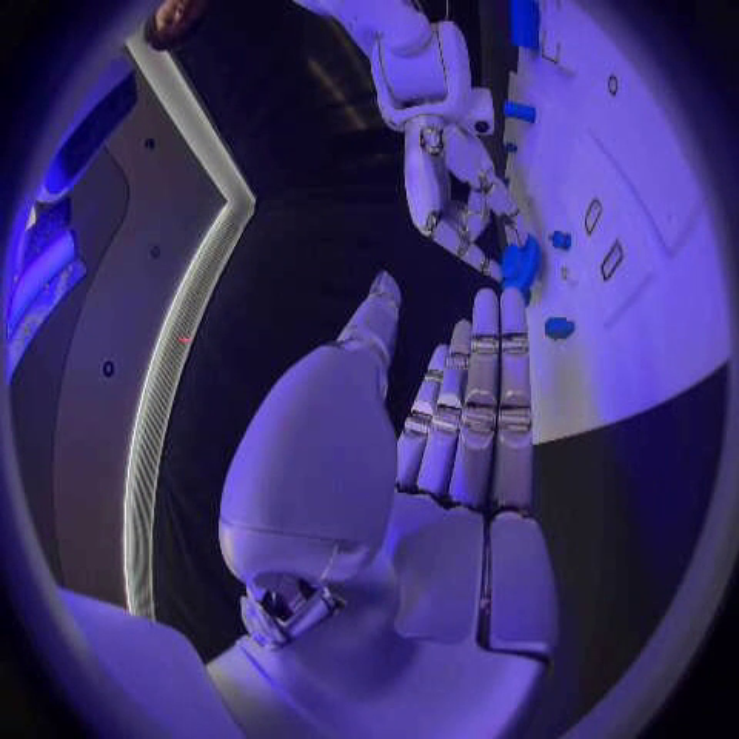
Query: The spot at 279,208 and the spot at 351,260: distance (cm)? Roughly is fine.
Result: About 86 cm.
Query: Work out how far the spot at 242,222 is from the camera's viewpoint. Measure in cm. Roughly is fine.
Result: About 136 cm.
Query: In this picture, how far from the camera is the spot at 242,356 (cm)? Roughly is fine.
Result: About 99 cm.
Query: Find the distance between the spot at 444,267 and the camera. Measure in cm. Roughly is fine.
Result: About 83 cm.
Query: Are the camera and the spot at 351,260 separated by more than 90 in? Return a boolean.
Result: False
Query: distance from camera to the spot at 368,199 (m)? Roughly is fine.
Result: About 1.06 m.
